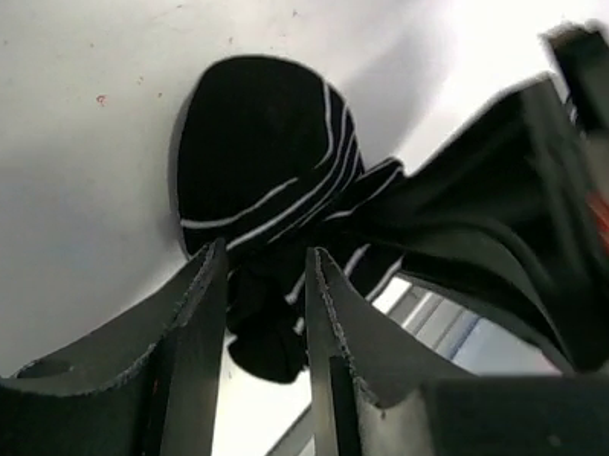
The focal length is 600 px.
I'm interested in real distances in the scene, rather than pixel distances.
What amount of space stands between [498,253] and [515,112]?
5.4cm

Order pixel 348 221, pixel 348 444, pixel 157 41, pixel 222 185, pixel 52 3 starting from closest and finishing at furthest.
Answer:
pixel 348 444
pixel 52 3
pixel 157 41
pixel 222 185
pixel 348 221

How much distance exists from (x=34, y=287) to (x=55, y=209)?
0.74 inches

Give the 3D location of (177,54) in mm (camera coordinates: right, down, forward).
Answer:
(-33, -46, 153)

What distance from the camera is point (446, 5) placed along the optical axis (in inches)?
10.35

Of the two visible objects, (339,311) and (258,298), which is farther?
(258,298)

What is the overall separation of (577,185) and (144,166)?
0.104m

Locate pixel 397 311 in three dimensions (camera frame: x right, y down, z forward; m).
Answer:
(0.046, 0.042, 0.304)

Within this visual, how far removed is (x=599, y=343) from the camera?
0.119m

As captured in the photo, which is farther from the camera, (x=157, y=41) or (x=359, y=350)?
(x=157, y=41)

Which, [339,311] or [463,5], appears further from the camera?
[463,5]

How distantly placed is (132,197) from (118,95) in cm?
2.7

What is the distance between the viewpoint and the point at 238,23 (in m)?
0.167

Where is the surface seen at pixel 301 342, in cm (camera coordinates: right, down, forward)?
(-0.1, 3.5, 18.8)

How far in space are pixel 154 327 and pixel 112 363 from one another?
15mm

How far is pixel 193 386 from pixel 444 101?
0.219 m

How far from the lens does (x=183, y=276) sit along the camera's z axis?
11.8 centimetres

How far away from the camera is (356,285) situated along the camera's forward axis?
0.207 meters

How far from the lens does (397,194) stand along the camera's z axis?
0.210 metres

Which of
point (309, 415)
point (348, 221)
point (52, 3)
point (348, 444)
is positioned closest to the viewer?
point (348, 444)

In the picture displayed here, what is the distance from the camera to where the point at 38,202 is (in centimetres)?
13.4

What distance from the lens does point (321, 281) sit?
11.6 centimetres

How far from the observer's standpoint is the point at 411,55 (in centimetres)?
24.9
